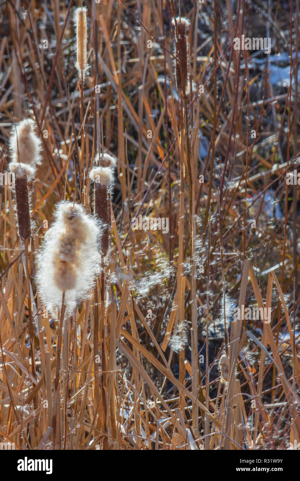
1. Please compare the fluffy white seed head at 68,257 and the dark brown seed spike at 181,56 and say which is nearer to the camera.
the fluffy white seed head
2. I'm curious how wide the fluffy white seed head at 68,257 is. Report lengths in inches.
approximately 3.5 inches
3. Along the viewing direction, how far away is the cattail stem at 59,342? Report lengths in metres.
approximately 0.934 metres
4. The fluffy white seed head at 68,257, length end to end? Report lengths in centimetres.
approximately 16.9 centimetres
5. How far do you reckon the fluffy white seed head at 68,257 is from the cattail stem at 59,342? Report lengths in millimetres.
approximately 131 millimetres
